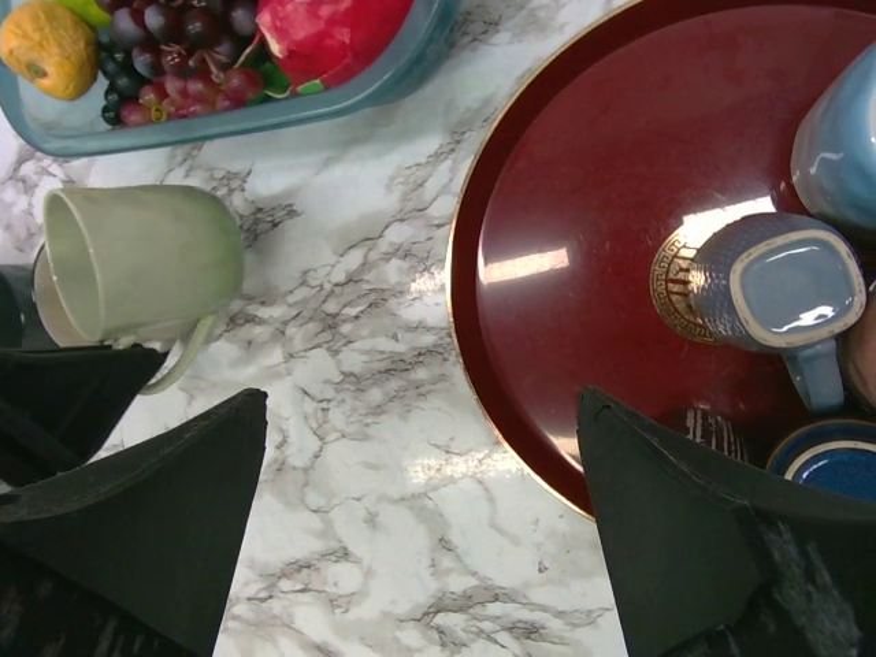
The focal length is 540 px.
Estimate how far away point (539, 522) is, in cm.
35.2
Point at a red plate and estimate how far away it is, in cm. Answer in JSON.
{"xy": [654, 129], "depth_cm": 29.6}
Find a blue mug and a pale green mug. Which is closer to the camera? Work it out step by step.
Blue mug: pixel (776, 281), depth ≈ 20.5 cm
Pale green mug: pixel (144, 259), depth ≈ 29.3 cm
Compare the depths: 20.5 < 29.3
Closer to the camera: blue mug
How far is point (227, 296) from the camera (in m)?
0.361
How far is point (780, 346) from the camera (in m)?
0.208
